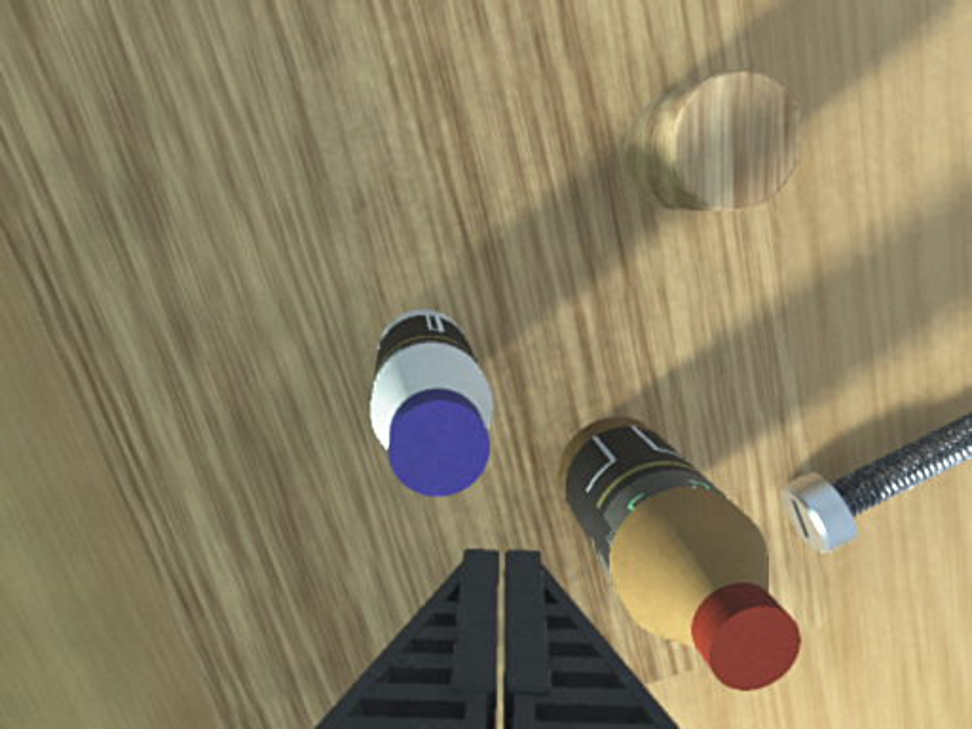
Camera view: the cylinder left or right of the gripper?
right

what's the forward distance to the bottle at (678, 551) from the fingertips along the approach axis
9.9 cm

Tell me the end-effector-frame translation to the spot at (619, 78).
right: 5.0 cm, up: 8.4 cm and forward: 23.1 cm

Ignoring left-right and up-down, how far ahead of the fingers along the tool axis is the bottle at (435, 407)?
8.1 cm

